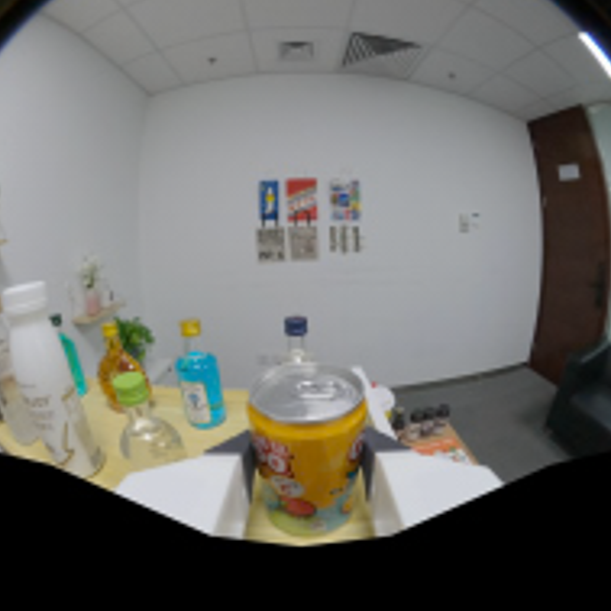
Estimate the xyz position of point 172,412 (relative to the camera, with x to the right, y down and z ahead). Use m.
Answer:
(-0.133, 0.110, 0.250)

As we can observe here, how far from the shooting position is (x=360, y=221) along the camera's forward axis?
1.85 meters

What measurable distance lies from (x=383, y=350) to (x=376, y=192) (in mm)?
1157

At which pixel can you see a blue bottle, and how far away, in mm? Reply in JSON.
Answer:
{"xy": [198, 379], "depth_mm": 217}

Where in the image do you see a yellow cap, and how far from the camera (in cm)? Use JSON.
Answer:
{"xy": [111, 331], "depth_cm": 22.1}

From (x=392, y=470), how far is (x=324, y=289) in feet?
6.13

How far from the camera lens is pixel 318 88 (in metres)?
1.61

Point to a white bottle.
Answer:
(40,370)

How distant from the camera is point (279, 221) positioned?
182.6 cm

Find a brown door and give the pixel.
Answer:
(570, 237)

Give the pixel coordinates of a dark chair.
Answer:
(609,396)

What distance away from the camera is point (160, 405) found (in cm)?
25.8

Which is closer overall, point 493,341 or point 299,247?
point 299,247

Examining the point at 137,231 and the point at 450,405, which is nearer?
the point at 137,231

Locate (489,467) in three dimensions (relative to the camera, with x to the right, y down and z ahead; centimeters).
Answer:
(108.0, 96.5, 116.9)

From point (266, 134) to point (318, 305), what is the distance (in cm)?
126.6

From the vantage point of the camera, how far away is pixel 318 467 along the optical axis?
94 millimetres

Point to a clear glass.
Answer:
[150,434]

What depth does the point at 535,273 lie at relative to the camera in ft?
6.56

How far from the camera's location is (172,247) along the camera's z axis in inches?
71.71

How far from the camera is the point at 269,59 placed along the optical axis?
1371 mm

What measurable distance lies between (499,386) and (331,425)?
2670mm
